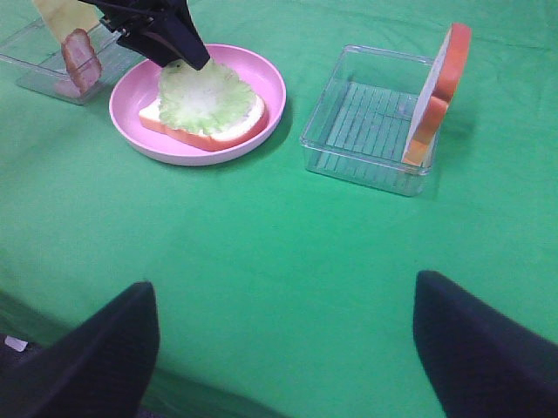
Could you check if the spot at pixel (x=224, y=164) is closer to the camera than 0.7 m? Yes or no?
Yes
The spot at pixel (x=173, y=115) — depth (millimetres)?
490 mm
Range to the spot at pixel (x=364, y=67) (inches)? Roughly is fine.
22 in
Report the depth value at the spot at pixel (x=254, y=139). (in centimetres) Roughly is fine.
47 cm
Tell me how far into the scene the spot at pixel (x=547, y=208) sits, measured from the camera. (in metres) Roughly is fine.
0.44 m
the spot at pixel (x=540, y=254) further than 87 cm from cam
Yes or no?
No
